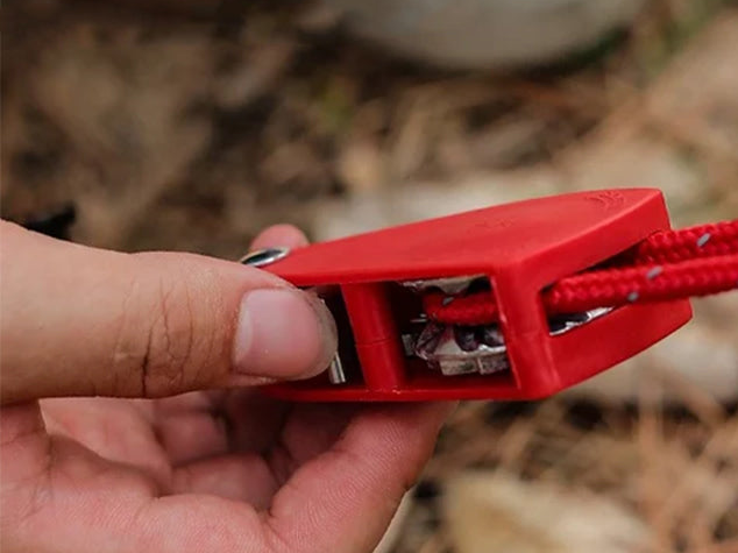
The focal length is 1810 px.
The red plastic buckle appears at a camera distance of 261 mm.
